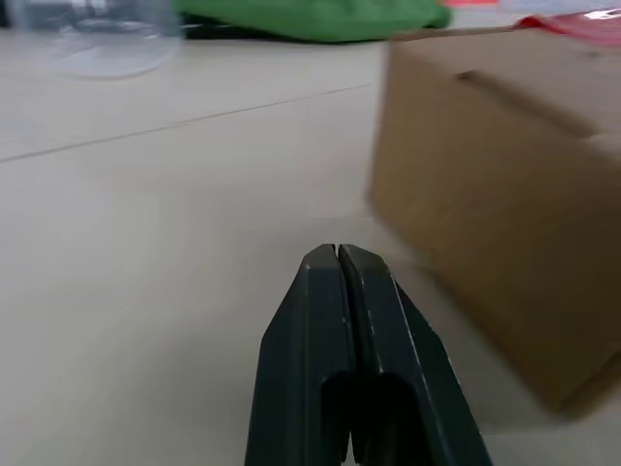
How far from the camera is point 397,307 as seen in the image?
6.7 cm

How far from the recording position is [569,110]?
0.07 metres

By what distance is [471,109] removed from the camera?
8.7cm

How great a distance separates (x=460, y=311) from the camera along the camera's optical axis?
0.12m

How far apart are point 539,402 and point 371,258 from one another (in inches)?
2.27

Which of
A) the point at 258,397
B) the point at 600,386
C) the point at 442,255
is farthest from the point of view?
the point at 442,255

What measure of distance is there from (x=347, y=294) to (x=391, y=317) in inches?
0.39

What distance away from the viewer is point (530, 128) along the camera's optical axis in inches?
2.94

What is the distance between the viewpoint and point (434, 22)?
374mm

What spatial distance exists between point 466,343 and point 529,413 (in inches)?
0.86

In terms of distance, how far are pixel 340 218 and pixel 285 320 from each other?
90 mm

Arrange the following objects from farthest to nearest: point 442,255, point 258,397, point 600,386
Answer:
point 442,255, point 600,386, point 258,397

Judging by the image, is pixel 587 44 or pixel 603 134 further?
pixel 587 44

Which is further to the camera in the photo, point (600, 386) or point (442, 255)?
point (442, 255)

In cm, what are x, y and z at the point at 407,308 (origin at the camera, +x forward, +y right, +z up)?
(6.8, 1.7, -1.3)

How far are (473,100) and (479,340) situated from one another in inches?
2.55

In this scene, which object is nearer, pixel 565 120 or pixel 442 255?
pixel 565 120

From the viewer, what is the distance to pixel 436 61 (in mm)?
95

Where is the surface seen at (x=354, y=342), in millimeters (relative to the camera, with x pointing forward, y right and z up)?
(62, 7, -18)

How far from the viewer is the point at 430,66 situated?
96mm

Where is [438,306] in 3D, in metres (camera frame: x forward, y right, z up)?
(0.116, 0.039, -0.022)

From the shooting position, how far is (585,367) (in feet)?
0.27

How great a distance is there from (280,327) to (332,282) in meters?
0.01
